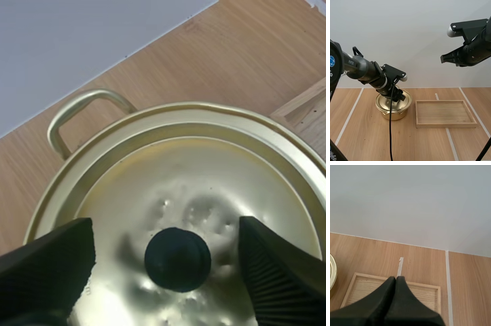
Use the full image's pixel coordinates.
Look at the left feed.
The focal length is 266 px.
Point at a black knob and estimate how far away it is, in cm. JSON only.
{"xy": [178, 260], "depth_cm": 10.5}
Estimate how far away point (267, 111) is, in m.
0.231
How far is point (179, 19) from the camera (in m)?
0.276
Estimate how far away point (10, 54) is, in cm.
29.5
